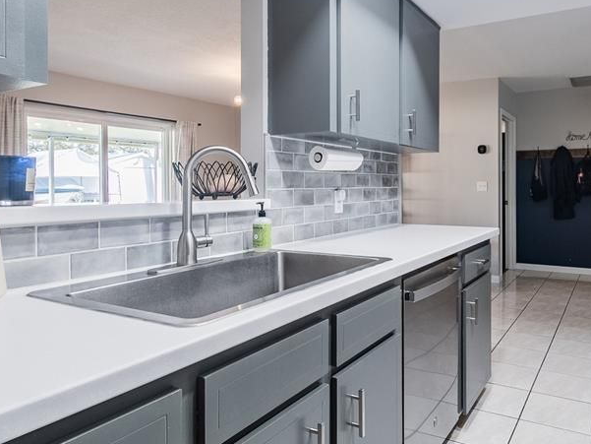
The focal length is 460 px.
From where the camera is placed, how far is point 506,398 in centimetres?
246

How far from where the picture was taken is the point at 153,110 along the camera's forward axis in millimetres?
7024

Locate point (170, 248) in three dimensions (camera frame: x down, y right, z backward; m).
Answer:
(0.09, -0.41, -1.65)

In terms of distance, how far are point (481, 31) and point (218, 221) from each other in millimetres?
3057

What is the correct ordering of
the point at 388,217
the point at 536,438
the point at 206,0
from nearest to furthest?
the point at 536,438 < the point at 388,217 < the point at 206,0

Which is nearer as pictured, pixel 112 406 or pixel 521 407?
pixel 112 406

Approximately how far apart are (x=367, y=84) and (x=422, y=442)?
153 cm

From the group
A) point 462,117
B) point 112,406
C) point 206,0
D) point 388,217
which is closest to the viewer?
point 112,406

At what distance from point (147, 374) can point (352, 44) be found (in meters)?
1.63

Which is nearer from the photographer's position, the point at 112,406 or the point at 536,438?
the point at 112,406

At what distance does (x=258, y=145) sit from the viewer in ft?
6.82

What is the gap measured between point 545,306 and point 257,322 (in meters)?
4.16

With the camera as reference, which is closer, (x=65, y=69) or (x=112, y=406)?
(x=112, y=406)

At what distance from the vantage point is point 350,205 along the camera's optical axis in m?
2.62

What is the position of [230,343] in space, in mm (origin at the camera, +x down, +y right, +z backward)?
(223, -114, -903)

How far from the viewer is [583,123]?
5.62 m

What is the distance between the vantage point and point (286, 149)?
2.17m

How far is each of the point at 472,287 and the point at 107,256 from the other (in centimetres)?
159

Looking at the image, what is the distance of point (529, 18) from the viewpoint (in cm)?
336

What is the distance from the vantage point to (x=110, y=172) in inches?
261

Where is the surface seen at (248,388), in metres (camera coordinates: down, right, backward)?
(0.32, -0.09, -0.95)

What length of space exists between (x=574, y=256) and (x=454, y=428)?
4714mm

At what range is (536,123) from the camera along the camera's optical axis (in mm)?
5971
